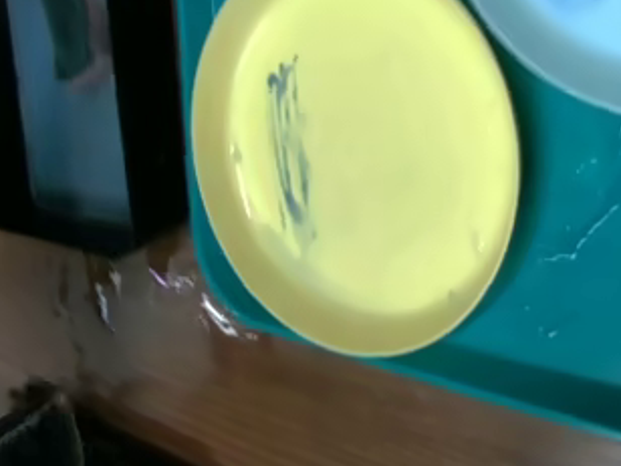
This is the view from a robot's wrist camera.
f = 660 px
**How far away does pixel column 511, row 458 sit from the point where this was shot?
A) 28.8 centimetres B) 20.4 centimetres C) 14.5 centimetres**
A

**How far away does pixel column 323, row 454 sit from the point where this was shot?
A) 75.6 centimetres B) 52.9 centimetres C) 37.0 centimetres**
C

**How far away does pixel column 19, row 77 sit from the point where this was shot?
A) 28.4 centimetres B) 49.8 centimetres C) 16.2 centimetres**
B

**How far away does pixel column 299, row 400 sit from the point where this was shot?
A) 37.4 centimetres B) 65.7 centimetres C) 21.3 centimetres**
A

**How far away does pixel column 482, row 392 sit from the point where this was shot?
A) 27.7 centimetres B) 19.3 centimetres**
A

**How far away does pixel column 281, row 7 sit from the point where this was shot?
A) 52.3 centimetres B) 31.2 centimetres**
B

